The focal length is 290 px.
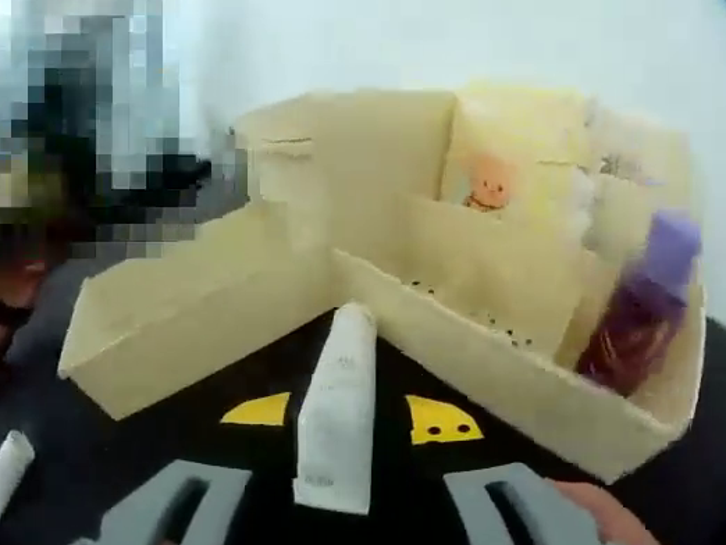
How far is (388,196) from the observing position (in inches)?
7.89

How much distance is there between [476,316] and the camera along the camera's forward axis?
19.1 cm

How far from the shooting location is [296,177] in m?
0.181

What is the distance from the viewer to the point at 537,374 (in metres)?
0.099

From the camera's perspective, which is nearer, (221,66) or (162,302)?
(162,302)

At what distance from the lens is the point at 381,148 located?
0.181 m

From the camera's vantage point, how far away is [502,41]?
196 mm

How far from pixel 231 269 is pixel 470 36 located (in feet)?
1.121

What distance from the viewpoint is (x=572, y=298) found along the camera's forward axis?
13.5 centimetres

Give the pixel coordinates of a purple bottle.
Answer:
[641,305]

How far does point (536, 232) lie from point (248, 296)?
17.4 centimetres

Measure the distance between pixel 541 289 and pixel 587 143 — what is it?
100 mm

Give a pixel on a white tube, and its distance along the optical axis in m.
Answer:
(335,409), 0.096 m

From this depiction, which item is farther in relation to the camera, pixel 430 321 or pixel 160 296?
pixel 160 296

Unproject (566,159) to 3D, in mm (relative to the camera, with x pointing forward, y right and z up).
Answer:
(144, 131, 70)

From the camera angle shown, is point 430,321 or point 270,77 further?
point 270,77

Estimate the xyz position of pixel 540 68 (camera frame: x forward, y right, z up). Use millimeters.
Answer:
(186, 168, 187)

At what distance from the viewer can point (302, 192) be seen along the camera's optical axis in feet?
0.605

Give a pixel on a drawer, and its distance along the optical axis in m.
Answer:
(162,332), 0.134 m

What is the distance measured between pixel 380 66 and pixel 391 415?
392 mm
